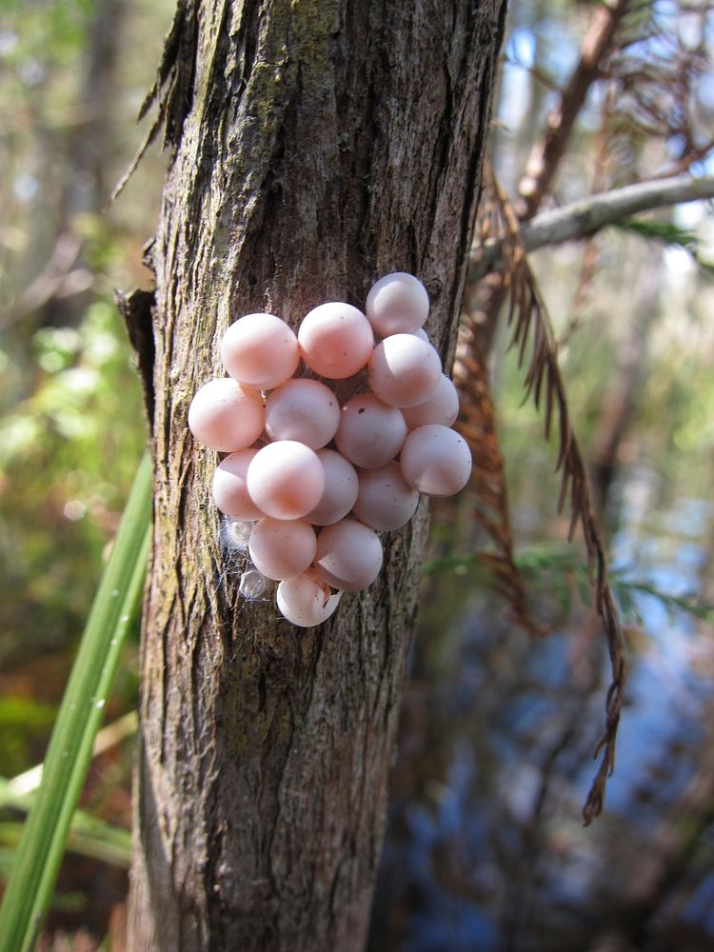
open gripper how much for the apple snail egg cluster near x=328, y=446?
1.6 cm
